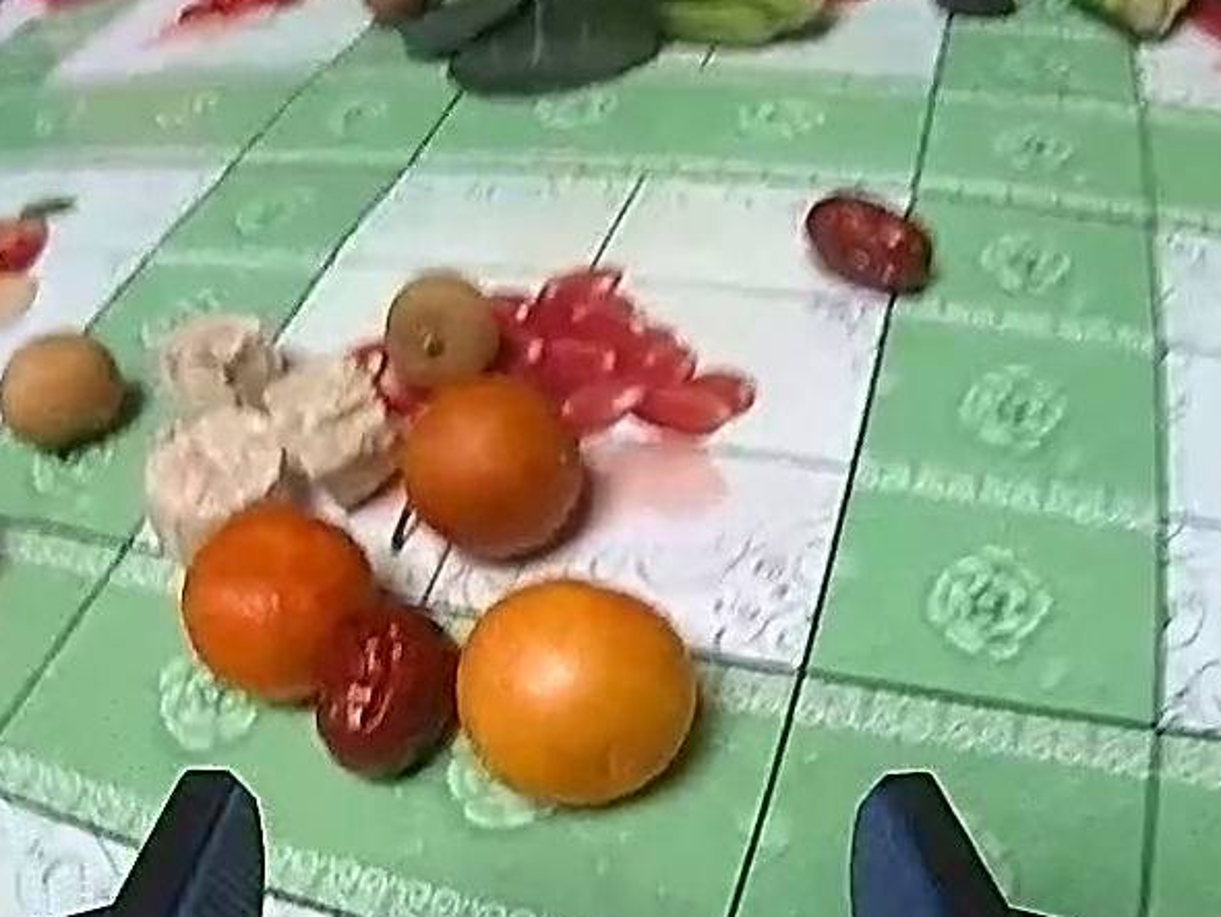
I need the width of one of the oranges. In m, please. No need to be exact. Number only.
0.03

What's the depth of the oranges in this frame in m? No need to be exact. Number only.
0.17

